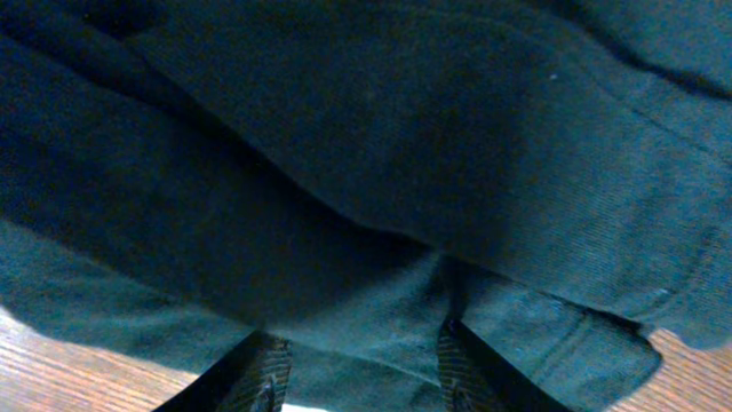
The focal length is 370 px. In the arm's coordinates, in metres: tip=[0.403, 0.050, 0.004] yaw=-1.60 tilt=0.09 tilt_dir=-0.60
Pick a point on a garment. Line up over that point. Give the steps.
Garment: pixel (291, 164)
Spot straight below the gripper: (361, 341)
Error right in the image ≈ -0.014 m
Error up in the image ≈ 0.048 m
Image right, in the arm's axes = (cos(yaw), sin(yaw)) = (cos(-1.60), sin(-1.60)) = (-0.029, -1.000)
Image up, in the arm's axes = (-sin(yaw), cos(yaw)) = (1.000, -0.029)
Move = error right · image right + error up · image up = -0.014 · (-0.029, -1.000) + 0.048 · (1.000, -0.029) = (0.048, 0.013) m
New position = tip + move = (0.403, 0.050) + (0.048, 0.013) = (0.451, 0.063) m
Length of the move = √(0.048² + 0.013²) = 0.050 m
Already lined up (within 0.02 m)? 0.050 ≥ 0.02, so no
